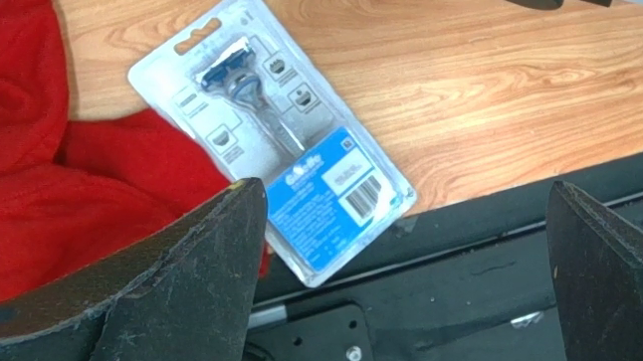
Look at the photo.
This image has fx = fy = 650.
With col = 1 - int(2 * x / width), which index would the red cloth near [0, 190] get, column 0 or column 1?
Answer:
column 1
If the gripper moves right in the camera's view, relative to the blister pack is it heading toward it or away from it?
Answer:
away from it
